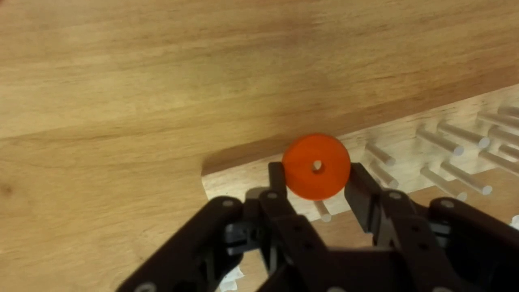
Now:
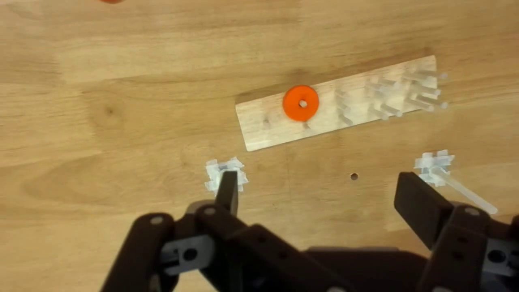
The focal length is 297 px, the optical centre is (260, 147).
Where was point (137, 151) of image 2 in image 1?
[62, 246]
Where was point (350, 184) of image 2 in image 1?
hidden
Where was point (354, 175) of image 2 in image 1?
hidden
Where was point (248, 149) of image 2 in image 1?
hidden
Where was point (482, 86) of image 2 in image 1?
out of view
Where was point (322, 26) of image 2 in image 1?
[354, 31]
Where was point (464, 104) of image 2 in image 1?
out of view
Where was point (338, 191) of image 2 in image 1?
hidden
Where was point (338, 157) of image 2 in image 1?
hidden
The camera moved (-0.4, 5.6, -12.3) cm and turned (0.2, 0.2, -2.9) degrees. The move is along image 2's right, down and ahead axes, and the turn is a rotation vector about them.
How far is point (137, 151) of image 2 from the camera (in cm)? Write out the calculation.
In image 1: (62, 246)
Lens distortion: small
Corrected for the turn = (62, 246) rotated by (-0.2, -0.2, 2.9) degrees = (55, 237)
Shift in y = 237 − 151 = 86 px
Pixels from centre = 237 − 147 = 90 px
Depth = (focal length × move down − pixels from centre × move ahead) ÷ shift = (297 × 5.6 − 90 × (-12.3)) ÷ 86 = (1663.2 − (-1107)) ÷ 86 = 2770.2 ÷ 86 = 32.2 cm
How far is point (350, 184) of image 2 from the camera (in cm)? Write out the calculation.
In image 1: hidden, so can't triangulate
Estimated depth ≈ 35.6 cm
